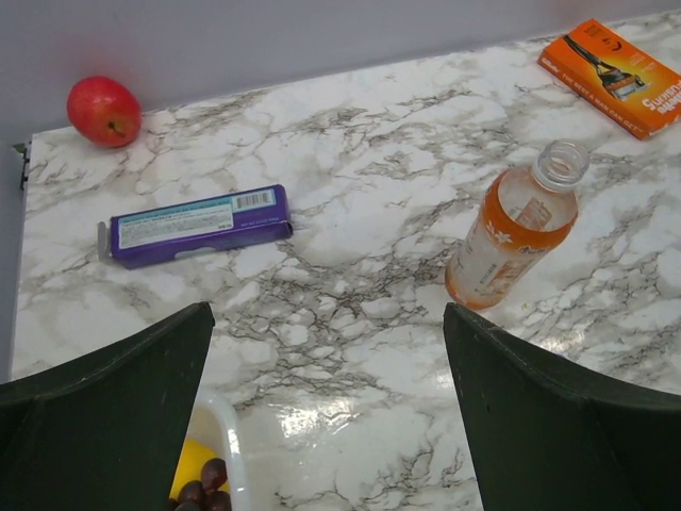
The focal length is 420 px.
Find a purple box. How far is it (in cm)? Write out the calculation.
Position in the image: (251, 217)
Edges: (99, 247), (289, 210)
Span in the image = √((289 - 99)² + (247 - 210)²) = 194 px
True span ≈ 20.2 cm
Depth = focal length · true span / span in the image = 420 · 20.2 / 194 = 43.7 cm
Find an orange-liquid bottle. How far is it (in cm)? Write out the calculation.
Position in the image: (528, 210)
Edges: (486, 191), (547, 252)
Span in the image = √((547 - 486)² + (252 - 191)²) = 86 px
True span ≈ 6.1 cm
Depth = focal length · true span / span in the image = 420 · 6.1 / 86 = 29.8 cm
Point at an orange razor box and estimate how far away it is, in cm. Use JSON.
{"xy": [599, 64], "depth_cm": 54.4}
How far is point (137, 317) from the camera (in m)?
0.44
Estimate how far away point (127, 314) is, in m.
0.44
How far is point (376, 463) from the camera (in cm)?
38.0
